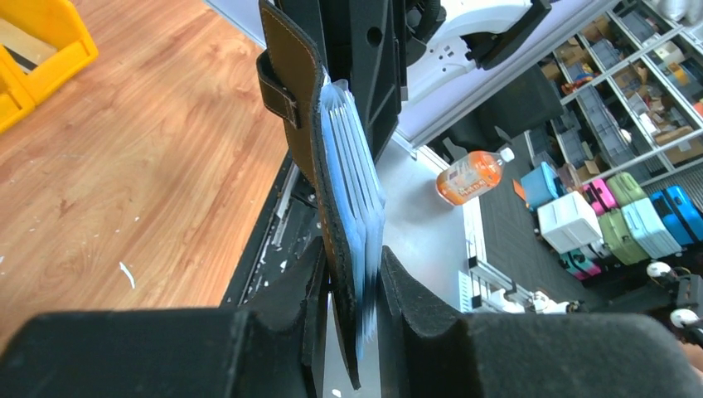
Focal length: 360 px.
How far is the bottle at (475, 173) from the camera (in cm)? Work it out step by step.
Actual size ~ 20.4 cm
Endpoints: (441, 195), (511, 151)
Apparent size = sqrt((511 - 441)**2 + (195 - 151)**2) = 83 px
Distance from the camera = focal length * actual size / apparent size = 360 * 20.4 / 83 = 88.5 cm
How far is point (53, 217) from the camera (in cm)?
38.1
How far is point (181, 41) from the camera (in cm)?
61.8
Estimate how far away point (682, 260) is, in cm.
329.1
